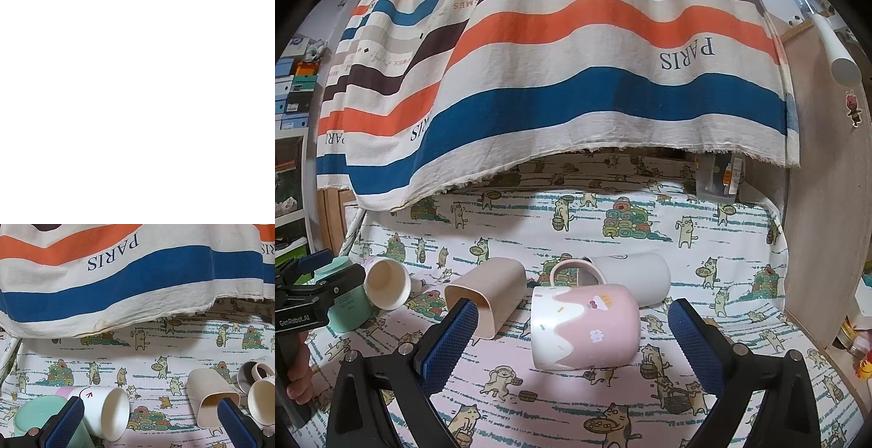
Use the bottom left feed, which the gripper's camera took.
<question>Based on this photo, what's the distance between the surface at x=203, y=241 and the white cup near x=109, y=412 in mm?</question>
<answer>327 millimetres</answer>
<question>Based on this photo, what's the distance between the beige cup near x=212, y=399 and the surface at x=207, y=342 in mm?</question>
<answer>138 millimetres</answer>
<question>Based on this photo, what's the distance between the surface at x=228, y=261 and the surface at x=107, y=406 in mm?</question>
<answer>376 millimetres</answer>
<question>Based on this photo, what's the distance between the surface at x=165, y=333 and the surface at x=141, y=306 in mm?</question>
<answer>119 millimetres</answer>
<question>Looking at this photo, would you say the surface at x=165, y=333 is nearer to the camera than the white cup near x=109, y=412?</question>
<answer>No</answer>
<question>The surface at x=228, y=261 is further than the surface at x=203, y=241 by how much in mm?</question>
<answer>58 millimetres</answer>
<question>At what distance from the camera does the beige cup near x=212, y=399 appear in mm?</question>
<answer>251 millimetres</answer>
